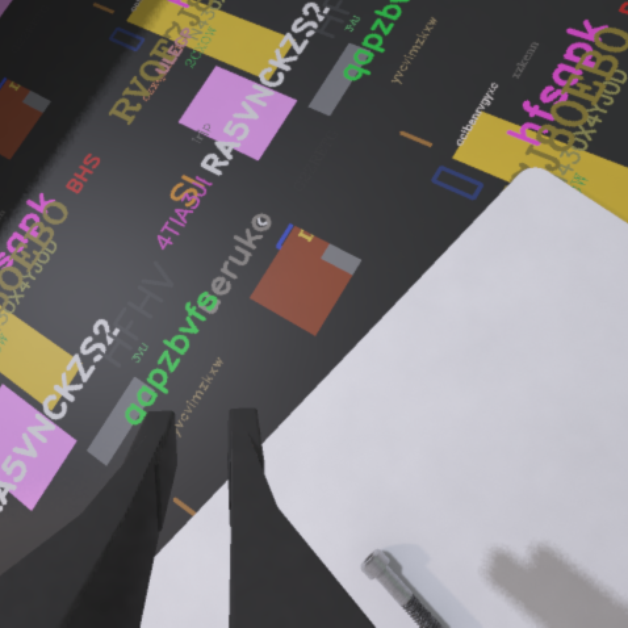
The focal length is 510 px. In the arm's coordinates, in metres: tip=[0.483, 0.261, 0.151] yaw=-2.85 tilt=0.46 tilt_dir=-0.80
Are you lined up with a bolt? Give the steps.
Bolt: pixel (397, 589)
Going straight down, the gripper lands at: (286, 438)
Gap right in the image: about 0.057 m
Gap up in the image: about -0.081 m
Image right, in the arm's axes = (cos(yaw), sin(yaw)) = (cos(-2.85), sin(-2.85)) = (-0.958, -0.287)
Image up, in the arm's axes = (-sin(yaw), cos(yaw)) = (0.287, -0.958)
Move = gap right * image right + gap up * image up = 0.057 * (-0.958, -0.287) + (-0.081) * (0.287, -0.958) = (-0.078, 0.061) m
Target = tip + move = (0.483, 0.261) + (-0.078, 0.061) = (0.405, 0.322) m
Length of the move = sqrt((-0.078)^2 + 0.061^2) = 0.099 m
Lined up (within 0.02 m)? 0.099 >= 0.02, so no
